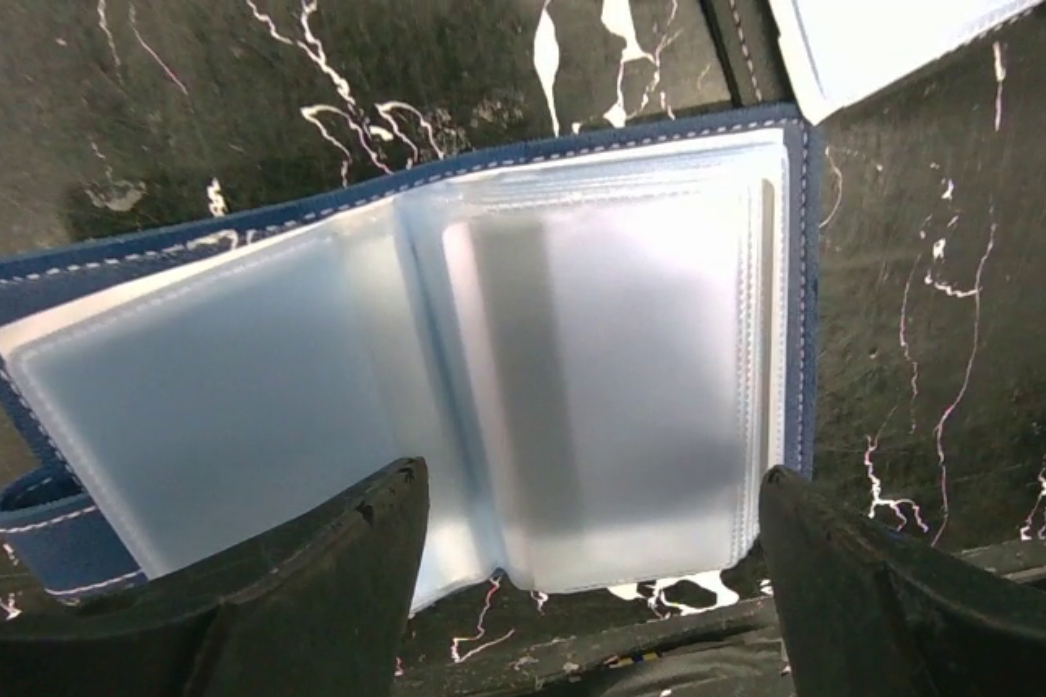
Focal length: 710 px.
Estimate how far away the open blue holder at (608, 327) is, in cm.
14.2
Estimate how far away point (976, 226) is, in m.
0.162
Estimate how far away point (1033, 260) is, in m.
0.169
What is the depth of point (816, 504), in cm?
11.7
